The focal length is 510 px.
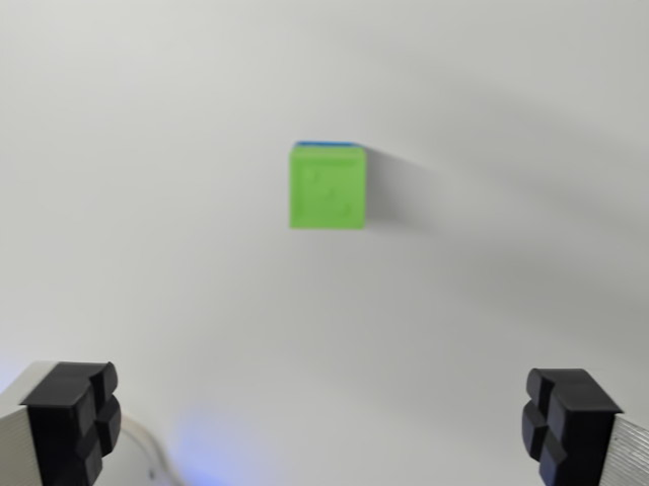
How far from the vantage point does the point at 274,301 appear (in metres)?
0.49

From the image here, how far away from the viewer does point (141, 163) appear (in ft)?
1.50

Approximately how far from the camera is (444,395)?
0.52 metres

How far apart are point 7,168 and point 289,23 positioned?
278 millimetres

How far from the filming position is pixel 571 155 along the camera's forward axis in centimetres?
45.6

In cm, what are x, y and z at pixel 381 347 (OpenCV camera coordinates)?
(4.8, 10.2, 50.6)

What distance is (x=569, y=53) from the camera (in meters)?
0.43

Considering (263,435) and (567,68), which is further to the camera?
(263,435)

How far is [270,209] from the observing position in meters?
0.47

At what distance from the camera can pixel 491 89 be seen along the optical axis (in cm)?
44.0

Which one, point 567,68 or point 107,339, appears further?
point 107,339

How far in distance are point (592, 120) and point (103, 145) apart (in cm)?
42.5

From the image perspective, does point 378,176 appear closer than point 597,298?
Yes

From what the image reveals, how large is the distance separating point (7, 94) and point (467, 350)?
47.6 cm

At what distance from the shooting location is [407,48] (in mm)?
431

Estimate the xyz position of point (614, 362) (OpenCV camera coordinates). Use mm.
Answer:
(278, 117, 512)

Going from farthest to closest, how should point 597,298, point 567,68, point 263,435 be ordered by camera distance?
1. point 263,435
2. point 597,298
3. point 567,68

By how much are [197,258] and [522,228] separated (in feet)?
0.99

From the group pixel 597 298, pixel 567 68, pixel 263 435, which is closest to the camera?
pixel 567 68

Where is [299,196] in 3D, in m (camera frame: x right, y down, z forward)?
(-0.024, -0.034, 0.362)

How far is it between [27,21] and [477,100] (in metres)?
0.38

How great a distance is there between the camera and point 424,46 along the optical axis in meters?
0.43

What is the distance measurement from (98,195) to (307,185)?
0.22 metres
